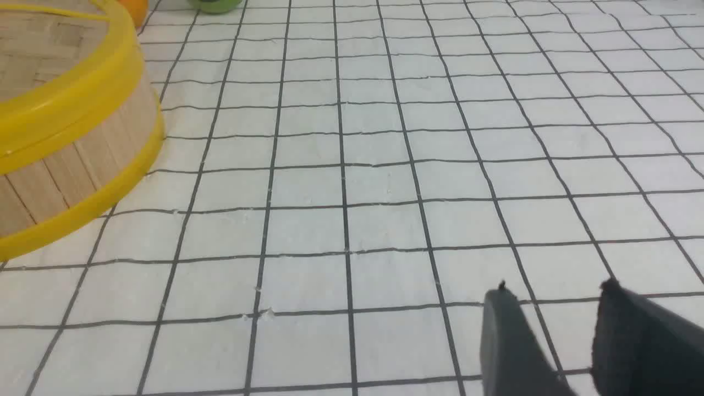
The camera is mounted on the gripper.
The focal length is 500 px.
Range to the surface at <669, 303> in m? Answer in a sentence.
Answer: Along the camera's viewing axis, the surface at <669, 303> is 0.263 metres out.
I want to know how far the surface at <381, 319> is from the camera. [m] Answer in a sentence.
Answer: The image puts the surface at <381, 319> at a depth of 0.261 metres.
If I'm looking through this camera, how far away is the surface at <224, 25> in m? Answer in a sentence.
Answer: From the viewpoint of this photo, the surface at <224, 25> is 0.525 metres away.
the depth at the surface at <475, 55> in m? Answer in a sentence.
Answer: The surface at <475, 55> has a depth from the camera of 0.463 metres.
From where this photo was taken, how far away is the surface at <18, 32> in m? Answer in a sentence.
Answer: In camera coordinates, the surface at <18, 32> has a depth of 0.322 metres.
